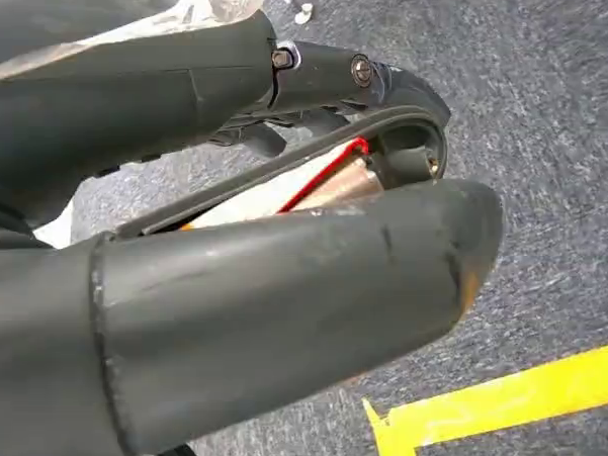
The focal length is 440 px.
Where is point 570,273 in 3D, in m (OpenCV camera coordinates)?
(0.215, 0.037, 0.342)

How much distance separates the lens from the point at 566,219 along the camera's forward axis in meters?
0.35

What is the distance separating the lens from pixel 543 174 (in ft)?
1.23

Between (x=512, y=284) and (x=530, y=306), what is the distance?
0.02 m

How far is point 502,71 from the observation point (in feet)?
1.38

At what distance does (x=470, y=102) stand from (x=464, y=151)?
0.173ft

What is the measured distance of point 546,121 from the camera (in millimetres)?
383

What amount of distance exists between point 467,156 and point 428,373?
211 millimetres

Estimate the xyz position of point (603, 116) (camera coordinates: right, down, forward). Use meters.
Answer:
(0.252, -0.094, 0.354)

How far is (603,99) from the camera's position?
357 millimetres

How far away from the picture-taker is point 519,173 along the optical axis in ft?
1.27

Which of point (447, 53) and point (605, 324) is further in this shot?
point (447, 53)

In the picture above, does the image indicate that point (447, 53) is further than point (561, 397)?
Yes

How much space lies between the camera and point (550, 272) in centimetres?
35.1

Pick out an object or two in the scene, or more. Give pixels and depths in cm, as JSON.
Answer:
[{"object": "yellow floor strip", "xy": [568, 375], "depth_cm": 32.6}]

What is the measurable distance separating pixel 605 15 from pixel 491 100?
0.12m

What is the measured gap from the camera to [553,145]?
14.74 inches
